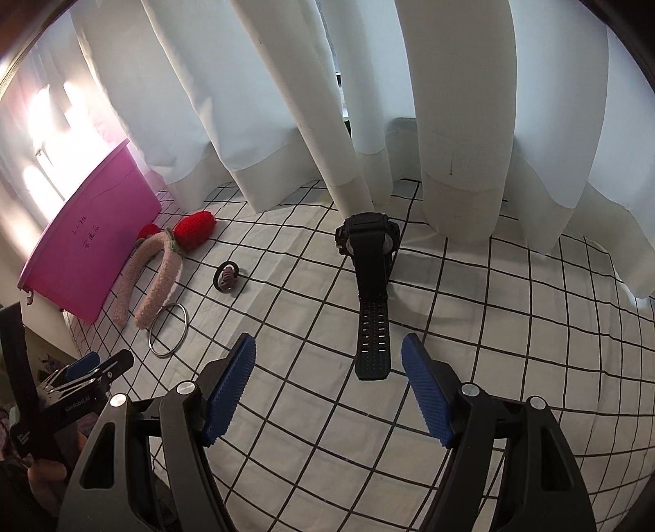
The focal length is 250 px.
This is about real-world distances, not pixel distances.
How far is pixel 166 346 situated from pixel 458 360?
308 mm

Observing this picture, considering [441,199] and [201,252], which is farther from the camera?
[201,252]

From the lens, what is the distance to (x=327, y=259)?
10.20 inches

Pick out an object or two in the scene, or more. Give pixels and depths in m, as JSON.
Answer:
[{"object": "watch", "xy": [369, 270], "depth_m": 0.185}]

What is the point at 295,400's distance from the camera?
18.7 cm

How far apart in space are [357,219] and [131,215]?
46.2 centimetres

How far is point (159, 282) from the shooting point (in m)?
0.268

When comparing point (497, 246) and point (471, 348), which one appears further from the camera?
point (497, 246)

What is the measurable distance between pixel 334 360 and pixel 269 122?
28.7cm

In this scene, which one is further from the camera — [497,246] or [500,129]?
[497,246]

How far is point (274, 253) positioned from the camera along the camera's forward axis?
0.282 m

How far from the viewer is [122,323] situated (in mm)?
280

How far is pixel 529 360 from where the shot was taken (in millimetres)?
151

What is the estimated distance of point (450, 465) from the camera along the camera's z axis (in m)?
0.047

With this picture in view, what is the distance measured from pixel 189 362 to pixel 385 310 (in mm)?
206

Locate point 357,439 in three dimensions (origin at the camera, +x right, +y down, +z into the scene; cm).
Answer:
(2.1, 11.9, 16.0)

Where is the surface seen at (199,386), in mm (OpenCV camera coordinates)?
(-46, 38, 74)

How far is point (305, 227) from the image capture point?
28.9 cm
